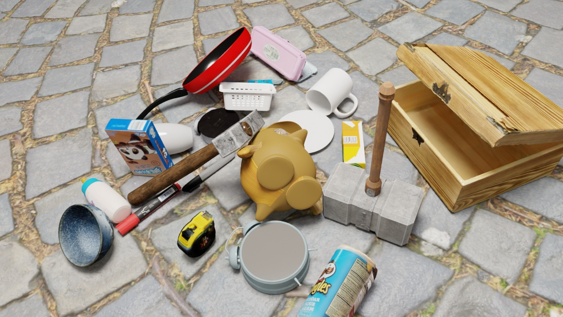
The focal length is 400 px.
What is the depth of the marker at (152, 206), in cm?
80.9
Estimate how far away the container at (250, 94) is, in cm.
94.7
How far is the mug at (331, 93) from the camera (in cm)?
94.0
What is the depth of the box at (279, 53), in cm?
107.0
